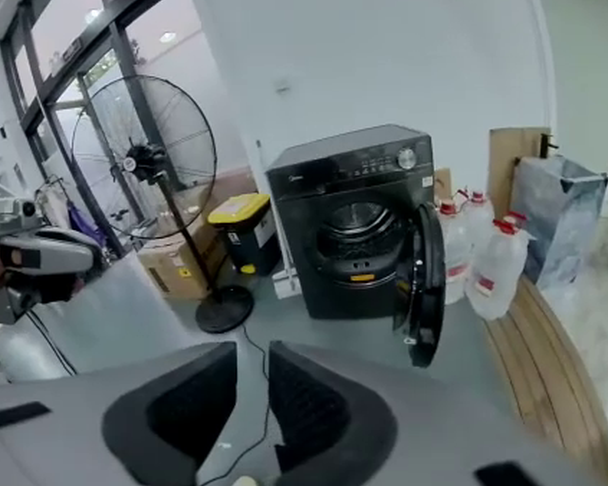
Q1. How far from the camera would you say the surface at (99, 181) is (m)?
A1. 2.07 m

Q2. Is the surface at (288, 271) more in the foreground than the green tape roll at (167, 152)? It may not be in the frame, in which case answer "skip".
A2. skip

